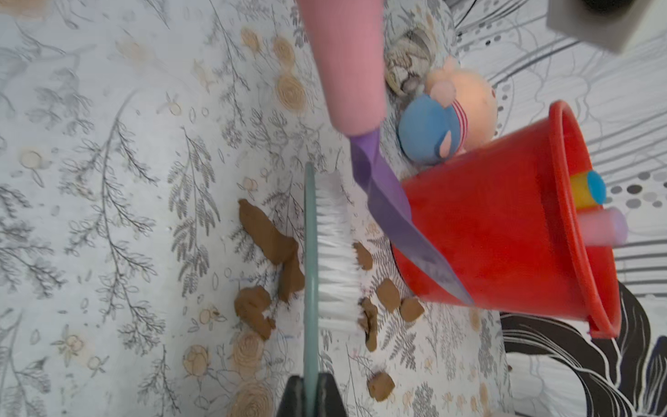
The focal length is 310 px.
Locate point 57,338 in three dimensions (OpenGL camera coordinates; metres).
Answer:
(-0.145, -0.063, -0.148)

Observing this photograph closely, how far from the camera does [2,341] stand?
13.4 cm

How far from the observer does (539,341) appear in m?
0.586

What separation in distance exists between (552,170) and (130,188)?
12.17 inches

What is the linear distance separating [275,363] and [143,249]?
0.423 feet

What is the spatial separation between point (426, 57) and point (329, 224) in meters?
0.420

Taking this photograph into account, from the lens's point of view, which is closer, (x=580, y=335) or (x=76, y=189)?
(x=76, y=189)

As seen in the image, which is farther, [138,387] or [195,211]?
[195,211]

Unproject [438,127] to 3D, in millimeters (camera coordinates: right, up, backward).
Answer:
(126, 91, -389)

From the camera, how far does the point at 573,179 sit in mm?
247

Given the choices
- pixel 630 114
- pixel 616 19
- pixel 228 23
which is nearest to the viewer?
pixel 616 19

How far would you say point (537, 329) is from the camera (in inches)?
23.18

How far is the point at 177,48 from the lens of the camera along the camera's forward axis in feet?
0.746

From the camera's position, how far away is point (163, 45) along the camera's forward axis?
220 mm

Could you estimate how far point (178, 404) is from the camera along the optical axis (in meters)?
0.184

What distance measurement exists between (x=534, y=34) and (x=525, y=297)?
56.4 cm

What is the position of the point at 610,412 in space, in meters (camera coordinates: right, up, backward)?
(0.439, -0.304, -0.518)

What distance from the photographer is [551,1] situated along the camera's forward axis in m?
0.116

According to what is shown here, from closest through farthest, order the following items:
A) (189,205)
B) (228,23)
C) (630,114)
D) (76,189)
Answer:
(76,189) < (189,205) < (228,23) < (630,114)

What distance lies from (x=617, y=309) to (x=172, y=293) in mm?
412

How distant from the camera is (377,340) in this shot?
333 mm

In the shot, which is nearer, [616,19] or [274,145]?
[616,19]

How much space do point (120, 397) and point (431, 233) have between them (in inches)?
11.59
